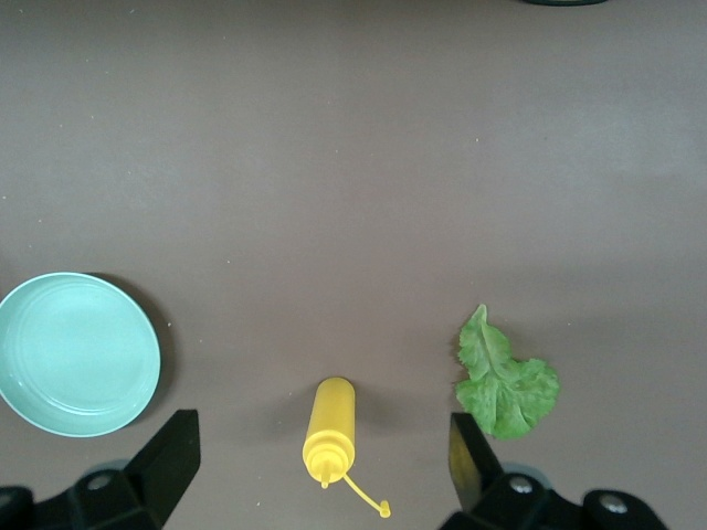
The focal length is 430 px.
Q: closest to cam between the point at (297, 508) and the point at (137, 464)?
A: the point at (137, 464)
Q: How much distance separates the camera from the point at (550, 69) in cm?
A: 46.7 cm
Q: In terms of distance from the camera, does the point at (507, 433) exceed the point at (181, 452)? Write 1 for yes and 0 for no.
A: 1
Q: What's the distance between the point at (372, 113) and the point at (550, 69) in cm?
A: 20.2 cm
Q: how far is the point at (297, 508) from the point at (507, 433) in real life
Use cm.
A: 28.1 cm
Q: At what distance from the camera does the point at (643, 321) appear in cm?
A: 50.6 cm
